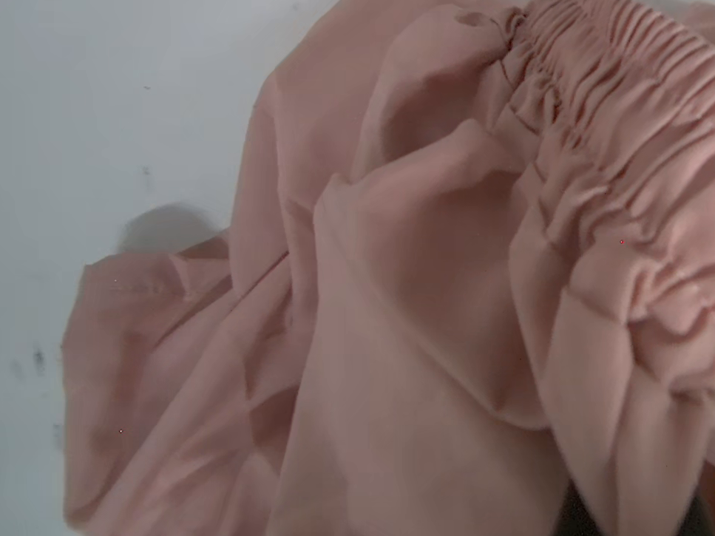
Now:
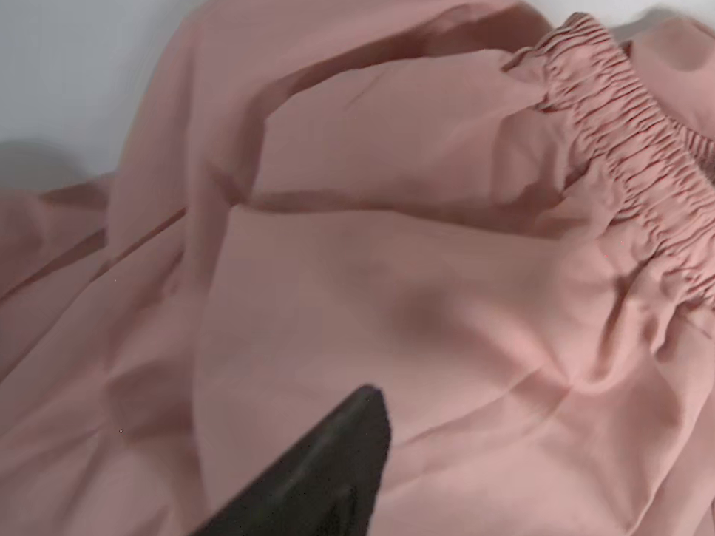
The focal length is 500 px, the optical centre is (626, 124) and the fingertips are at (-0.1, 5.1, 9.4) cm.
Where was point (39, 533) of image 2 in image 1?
out of view
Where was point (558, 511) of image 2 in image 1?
out of view
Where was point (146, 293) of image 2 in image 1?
[270, 323]
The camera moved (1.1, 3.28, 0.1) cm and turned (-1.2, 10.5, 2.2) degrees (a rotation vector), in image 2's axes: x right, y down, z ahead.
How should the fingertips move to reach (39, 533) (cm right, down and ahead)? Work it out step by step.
Same point in image 1: out of view, so can't triangulate
Depth ~ 18.2 cm
Right of the camera ~ -21.4 cm
Down from the camera ~ 14.0 cm
Offset = (right, down, depth) - fingertips = (-21.4, 14.0, 18.2) - (-0.1, 5.1, 9.4) = (-21.3, 8.9, 8.8) cm
Would the fingertips close on that exact spot? no
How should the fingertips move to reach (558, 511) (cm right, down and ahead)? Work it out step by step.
Same point in image 1: out of view, so can't triangulate
Depth ~ 17.5 cm
Right of the camera ~ -2.4 cm
Down from the camera ~ 12.7 cm
Offset = (right, down, depth) - fingertips = (-2.4, 12.7, 17.5) - (-0.1, 5.1, 9.4) = (-2.3, 7.6, 8.1) cm
Would the fingertips close on that exact spot? no
